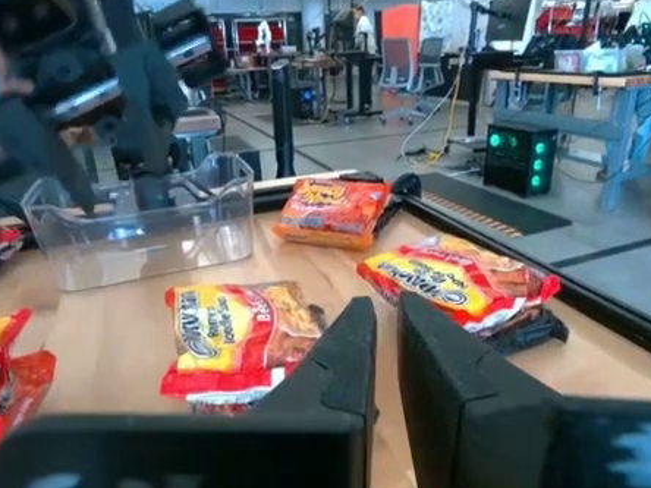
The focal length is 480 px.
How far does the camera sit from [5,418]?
28.5 centimetres

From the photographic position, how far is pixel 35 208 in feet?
1.548

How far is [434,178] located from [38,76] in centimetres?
362.2

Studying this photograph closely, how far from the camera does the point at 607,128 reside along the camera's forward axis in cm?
295.8

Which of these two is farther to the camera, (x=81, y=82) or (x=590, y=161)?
(x=590, y=161)

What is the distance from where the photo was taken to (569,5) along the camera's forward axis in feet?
11.573

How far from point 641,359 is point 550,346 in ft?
0.211

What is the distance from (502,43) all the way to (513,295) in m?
3.464

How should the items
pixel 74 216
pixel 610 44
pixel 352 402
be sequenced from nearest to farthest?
pixel 352 402, pixel 74 216, pixel 610 44

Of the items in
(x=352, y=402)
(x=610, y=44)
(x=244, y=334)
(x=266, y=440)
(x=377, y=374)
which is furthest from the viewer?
(x=610, y=44)

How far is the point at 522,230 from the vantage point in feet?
8.947

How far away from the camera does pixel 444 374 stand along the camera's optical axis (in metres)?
0.068

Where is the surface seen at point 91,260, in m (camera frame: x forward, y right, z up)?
(0.508, -0.250, -0.017)

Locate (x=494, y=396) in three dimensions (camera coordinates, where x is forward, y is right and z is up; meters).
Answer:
(0.062, 0.022, -0.020)

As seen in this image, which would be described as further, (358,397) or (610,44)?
(610,44)

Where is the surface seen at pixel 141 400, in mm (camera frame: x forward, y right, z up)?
(350, -136, -116)

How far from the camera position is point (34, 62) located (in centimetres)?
26.6

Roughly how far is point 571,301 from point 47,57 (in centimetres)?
44.6

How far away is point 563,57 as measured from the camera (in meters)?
3.007

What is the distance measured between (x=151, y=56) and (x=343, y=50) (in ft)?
17.019

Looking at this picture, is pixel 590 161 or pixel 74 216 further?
pixel 590 161

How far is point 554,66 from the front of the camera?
3.070 metres

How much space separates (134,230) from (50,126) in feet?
0.792
